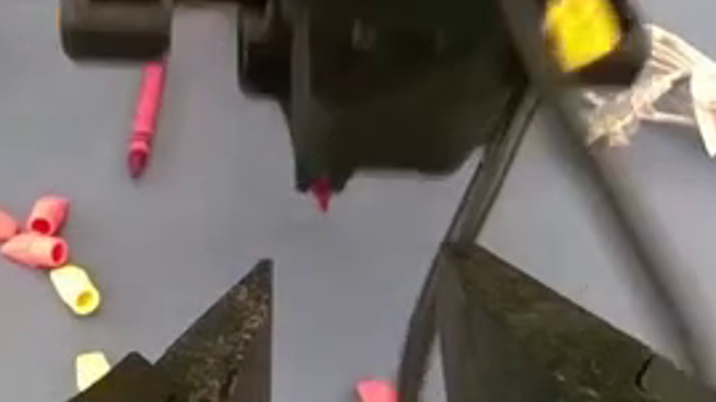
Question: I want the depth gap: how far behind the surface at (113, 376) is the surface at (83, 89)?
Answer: 31.6 cm

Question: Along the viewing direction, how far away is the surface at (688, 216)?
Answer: 38.9 cm

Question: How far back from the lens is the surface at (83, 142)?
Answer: 35.9 cm

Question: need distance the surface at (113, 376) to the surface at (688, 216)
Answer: 35.7 cm

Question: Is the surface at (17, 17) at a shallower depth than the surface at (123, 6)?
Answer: no

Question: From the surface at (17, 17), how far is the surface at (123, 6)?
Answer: 20.6 cm

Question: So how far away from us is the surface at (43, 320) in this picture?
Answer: 28.7 cm

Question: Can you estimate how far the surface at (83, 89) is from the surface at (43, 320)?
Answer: 13.7 cm

